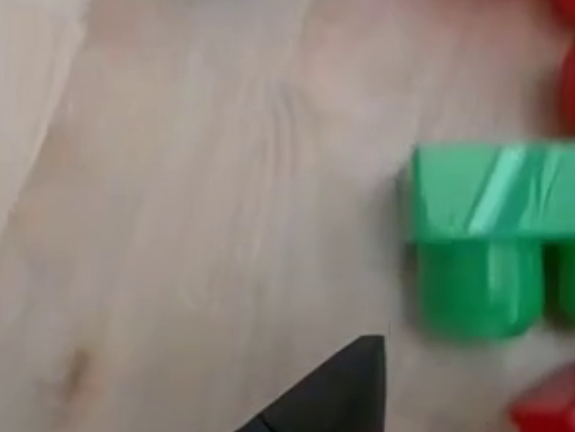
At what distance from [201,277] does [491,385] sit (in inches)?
2.90

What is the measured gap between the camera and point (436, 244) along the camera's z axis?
0.416 feet

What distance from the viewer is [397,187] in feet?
0.513

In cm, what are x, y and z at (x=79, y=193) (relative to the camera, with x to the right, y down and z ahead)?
(-4.7, -0.5, 16.1)

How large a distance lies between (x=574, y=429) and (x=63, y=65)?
14.2 cm

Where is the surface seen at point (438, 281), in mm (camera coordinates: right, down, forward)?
(31, 14, 128)

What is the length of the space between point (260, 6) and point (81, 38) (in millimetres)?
43

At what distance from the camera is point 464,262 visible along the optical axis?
125 millimetres

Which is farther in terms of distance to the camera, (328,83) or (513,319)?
(328,83)

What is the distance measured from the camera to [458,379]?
14.6cm

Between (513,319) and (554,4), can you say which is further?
(554,4)

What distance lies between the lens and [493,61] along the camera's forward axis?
161mm

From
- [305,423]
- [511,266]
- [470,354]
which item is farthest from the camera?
[470,354]

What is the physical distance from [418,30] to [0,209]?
108 mm

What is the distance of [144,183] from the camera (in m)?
0.161

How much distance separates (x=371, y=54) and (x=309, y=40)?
0.63 inches

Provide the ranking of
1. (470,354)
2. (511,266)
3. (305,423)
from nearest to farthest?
1. (305,423)
2. (511,266)
3. (470,354)

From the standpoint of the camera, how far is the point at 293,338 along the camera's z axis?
0.151 m

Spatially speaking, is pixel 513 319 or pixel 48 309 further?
pixel 48 309

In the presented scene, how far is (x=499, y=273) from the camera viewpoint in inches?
4.93

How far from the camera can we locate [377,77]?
162 millimetres

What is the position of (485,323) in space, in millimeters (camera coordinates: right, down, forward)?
(41, 22, 126)

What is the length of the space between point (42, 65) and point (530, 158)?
0.383ft
